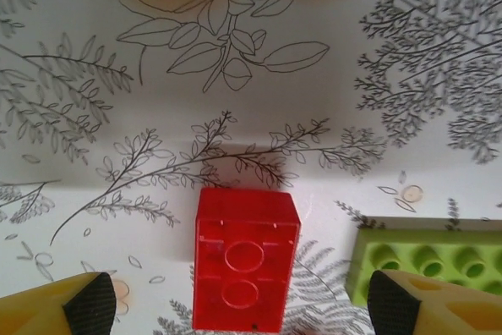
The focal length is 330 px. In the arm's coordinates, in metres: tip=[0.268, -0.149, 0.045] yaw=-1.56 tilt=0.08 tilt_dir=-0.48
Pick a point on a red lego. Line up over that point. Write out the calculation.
Red lego: at (245, 272)
Spot straight below the gripper: (238, 258)
Error right in the image ≈ 0.002 m
Error up in the image ≈ -0.006 m
Image right, in the arm's axes = (cos(yaw), sin(yaw)) = (cos(-1.56), sin(-1.56)) = (0.011, -1.000)
Image up, in the arm's axes = (-sin(yaw), cos(yaw)) = (1.000, 0.011)
Move = error right * image right + error up * image up = 0.002 * (0.011, -1.000) + (-0.006) * (1.000, 0.011) = (-0.006, -0.002) m
Goal = tip + move = (0.268, -0.149) + (-0.006, -0.002) = (0.262, -0.151) m
Length of the move = sqrt((-0.006)^2 + (-0.002)^2) = 0.006 m
Already lined up (within 0.02 m)? 0.006 < 0.02, so yes
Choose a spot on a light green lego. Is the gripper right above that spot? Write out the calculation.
Light green lego: at (426, 263)
Spot straight below the gripper: (238, 258)
Error right in the image ≈ 0.068 m
Error up in the image ≈ -0.011 m
Image right, in the arm's axes = (cos(yaw), sin(yaw)) = (cos(-1.56), sin(-1.56)) = (0.011, -1.000)
Image up, in the arm's axes = (-sin(yaw), cos(yaw)) = (1.000, 0.011)
Move = error right * image right + error up * image up = 0.068 * (0.011, -1.000) + (-0.011) * (1.000, 0.011) = (-0.010, -0.068) m
Goal = tip + move = (0.268, -0.149) + (-0.010, -0.068) = (0.258, -0.217) m
Length of the move = sqrt((-0.010)^2 + (-0.068)^2) = 0.069 m
Lined up (within 0.02 m)? 0.069 >= 0.02, so no
